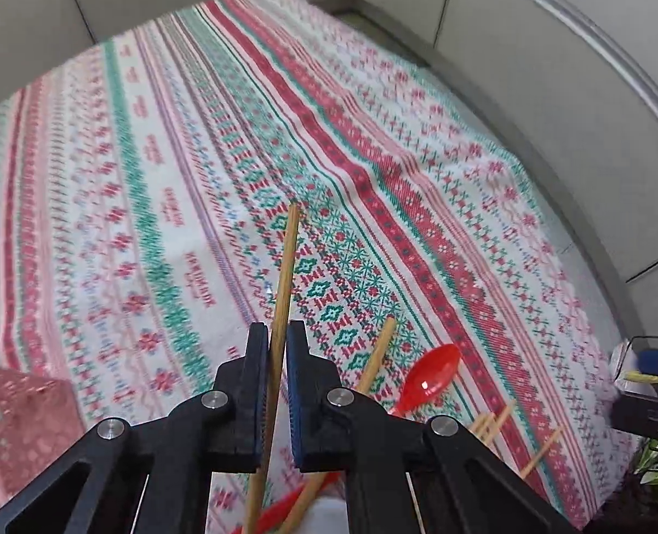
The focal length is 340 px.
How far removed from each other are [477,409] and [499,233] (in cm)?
13.9

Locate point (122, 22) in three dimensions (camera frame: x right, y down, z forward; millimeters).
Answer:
(-508, -636, 571)

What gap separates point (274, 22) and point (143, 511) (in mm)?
475

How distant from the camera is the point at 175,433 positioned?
0.064 m

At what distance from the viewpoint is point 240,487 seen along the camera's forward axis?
0.172 m

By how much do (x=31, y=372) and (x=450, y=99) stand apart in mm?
983

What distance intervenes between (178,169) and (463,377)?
10.82 inches

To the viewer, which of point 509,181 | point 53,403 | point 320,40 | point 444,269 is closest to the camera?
point 53,403

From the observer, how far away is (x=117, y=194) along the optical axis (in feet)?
0.790

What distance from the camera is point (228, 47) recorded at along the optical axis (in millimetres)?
323

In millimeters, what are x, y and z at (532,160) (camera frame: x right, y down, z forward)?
(494, -238, 668)

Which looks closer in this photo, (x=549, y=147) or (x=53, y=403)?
(x=53, y=403)

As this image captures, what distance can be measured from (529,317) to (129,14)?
1.005 meters

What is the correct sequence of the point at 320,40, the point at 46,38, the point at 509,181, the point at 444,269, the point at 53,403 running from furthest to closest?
the point at 46,38
the point at 320,40
the point at 509,181
the point at 444,269
the point at 53,403

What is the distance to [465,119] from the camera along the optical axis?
76.0 cm

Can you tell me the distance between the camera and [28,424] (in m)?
0.114

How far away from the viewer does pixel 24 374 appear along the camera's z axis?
130mm

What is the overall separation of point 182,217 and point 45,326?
14.3 centimetres

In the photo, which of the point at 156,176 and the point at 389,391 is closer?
the point at 389,391

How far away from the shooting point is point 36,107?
0.905 ft

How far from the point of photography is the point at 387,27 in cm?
84.8

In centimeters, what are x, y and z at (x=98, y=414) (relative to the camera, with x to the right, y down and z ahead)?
(-15.1, 10.5, 17.3)

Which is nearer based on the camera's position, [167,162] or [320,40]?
[167,162]
